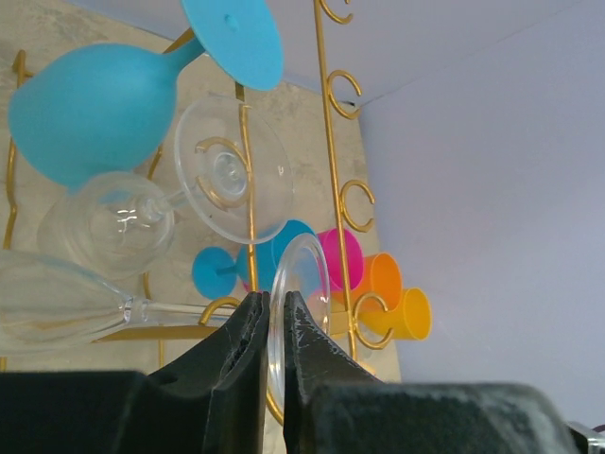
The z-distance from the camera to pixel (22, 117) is 25.2 cm.
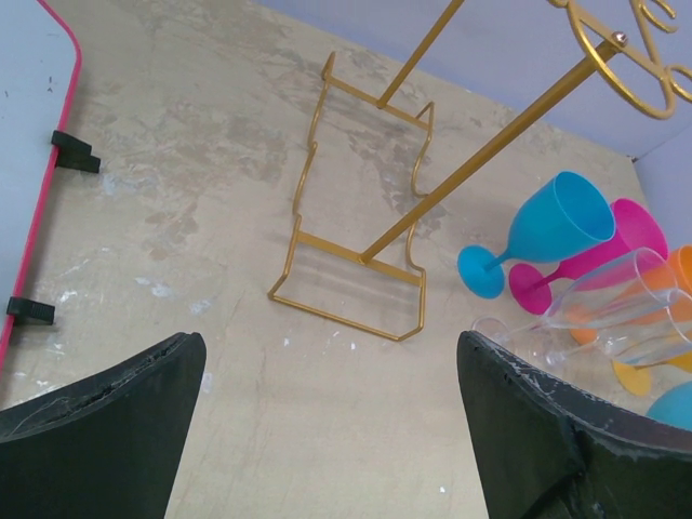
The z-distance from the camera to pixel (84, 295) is 39.1 cm.
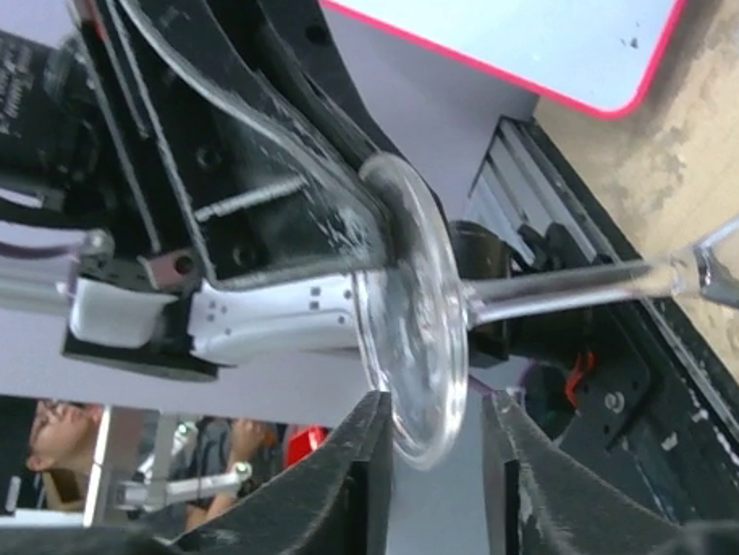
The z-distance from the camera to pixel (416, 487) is 78.2 cm.
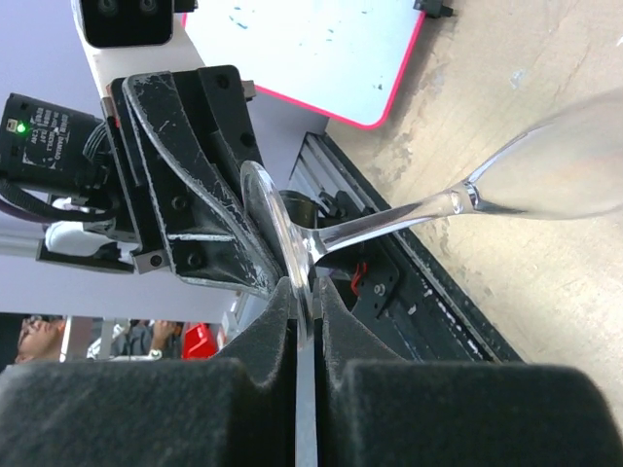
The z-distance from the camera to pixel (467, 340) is 37.4 cm.
